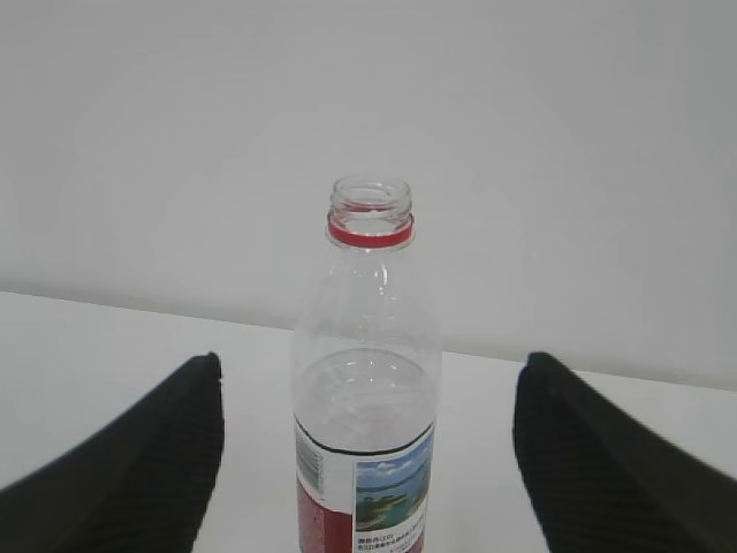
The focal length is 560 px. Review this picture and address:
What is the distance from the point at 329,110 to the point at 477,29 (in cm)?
11.5

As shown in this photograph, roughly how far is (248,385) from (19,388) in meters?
0.167

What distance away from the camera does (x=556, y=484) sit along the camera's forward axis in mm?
96

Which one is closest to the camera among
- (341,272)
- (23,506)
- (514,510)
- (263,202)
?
(23,506)

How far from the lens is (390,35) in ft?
1.233

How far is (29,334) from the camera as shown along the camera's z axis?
0.478m

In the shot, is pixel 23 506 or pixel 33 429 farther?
pixel 33 429

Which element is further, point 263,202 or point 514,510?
point 263,202

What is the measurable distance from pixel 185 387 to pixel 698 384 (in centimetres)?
48.5

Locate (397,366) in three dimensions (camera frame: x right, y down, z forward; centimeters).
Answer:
(1.0, 4.4, 22.1)

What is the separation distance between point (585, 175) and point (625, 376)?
0.610ft

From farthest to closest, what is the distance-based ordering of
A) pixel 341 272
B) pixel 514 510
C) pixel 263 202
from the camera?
pixel 263 202
pixel 514 510
pixel 341 272

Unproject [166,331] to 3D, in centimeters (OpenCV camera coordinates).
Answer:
(-17.7, 6.5, 49.0)

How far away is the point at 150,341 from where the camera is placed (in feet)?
1.564

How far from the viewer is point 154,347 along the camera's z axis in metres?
0.471

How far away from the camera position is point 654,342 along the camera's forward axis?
457 millimetres

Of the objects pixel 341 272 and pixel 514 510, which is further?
pixel 514 510

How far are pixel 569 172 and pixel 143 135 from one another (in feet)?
1.061

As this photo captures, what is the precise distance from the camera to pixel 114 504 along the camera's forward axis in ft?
0.236

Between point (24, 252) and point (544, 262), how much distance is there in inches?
18.18

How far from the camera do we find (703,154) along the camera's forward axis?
1.246ft

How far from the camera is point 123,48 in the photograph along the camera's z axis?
41.2 cm

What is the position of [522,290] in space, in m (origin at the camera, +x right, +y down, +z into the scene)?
(0.122, 0.028, 0.455)
